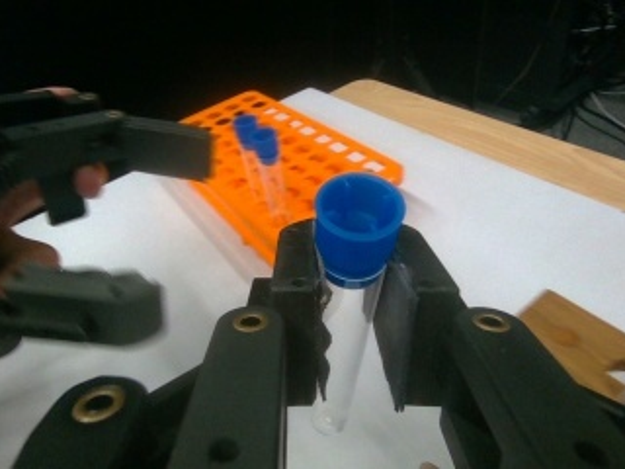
The z-distance from the camera to point (526, 88) is 142.1 centimeters.
Comparing the white tabletop at (495, 243) with point (307, 239), the object at greater depth is the white tabletop at (495, 243).
The white tabletop at (495, 243) and point (428, 110) are 26.4 centimeters apart.
Between point (202, 47) and point (14, 116), the distance is 100.9 centimeters.
Relative to the camera, point (418, 352) sits at a depth of 7.5 centimeters.
A straight line from point (526, 88) to point (418, 352) would be 159.7 centimeters long.
